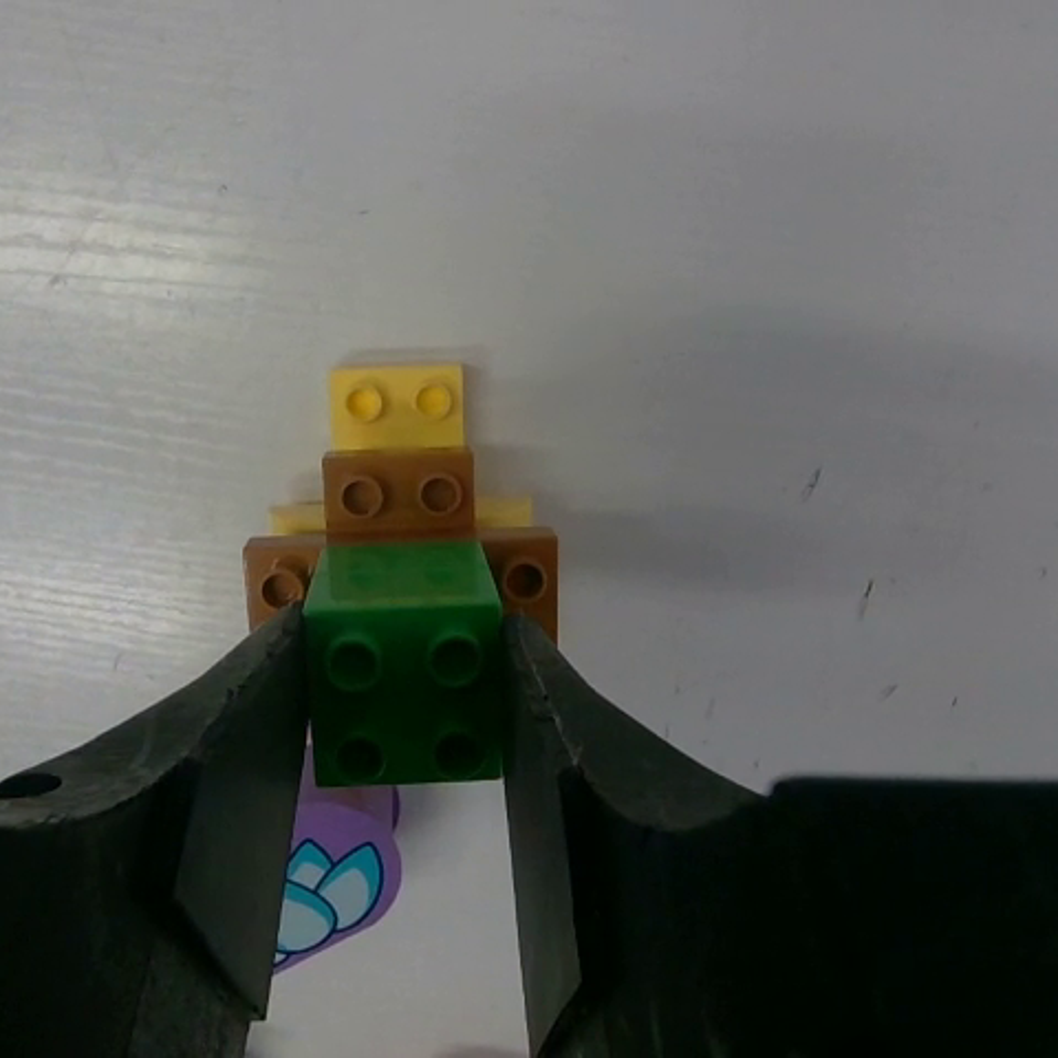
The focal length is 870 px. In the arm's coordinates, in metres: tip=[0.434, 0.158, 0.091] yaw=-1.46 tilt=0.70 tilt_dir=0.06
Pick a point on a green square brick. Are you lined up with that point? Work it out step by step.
Green square brick: pixel (402, 682)
Going straight down, the gripper lands at: (405, 631)
Error right in the image ≈ -0.001 m
Error up in the image ≈ -0.006 m
Image right, in the arm's axes = (cos(yaw), sin(yaw)) = (cos(-1.46), sin(-1.46)) = (0.111, -0.994)
Image up, in the arm's axes = (-sin(yaw), cos(yaw)) = (0.994, 0.111)
Move = error right × image right + error up × image up = -0.001 × (0.111, -0.994) + (-0.006) × (0.994, 0.111) = (-0.006, 0.000) m
New position = tip + move = (0.434, 0.158) + (-0.006, 0.000) = (0.428, 0.158) m
Length of the move = √((-0.006)² + 0.000²) = 0.006 m
Lined up (within 0.02 m)? 0.006 < 0.02, so yes
